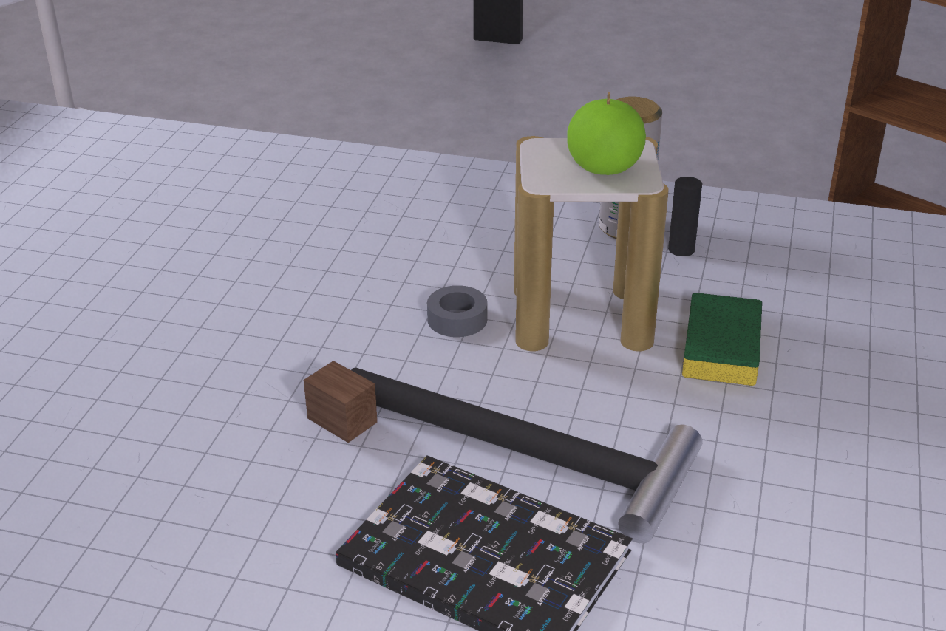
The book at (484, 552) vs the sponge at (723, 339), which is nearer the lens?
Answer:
the book
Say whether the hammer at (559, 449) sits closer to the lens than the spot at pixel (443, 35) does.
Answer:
yes
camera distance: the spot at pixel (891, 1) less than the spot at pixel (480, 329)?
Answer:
no
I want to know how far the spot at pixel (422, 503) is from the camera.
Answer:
~92.4 cm
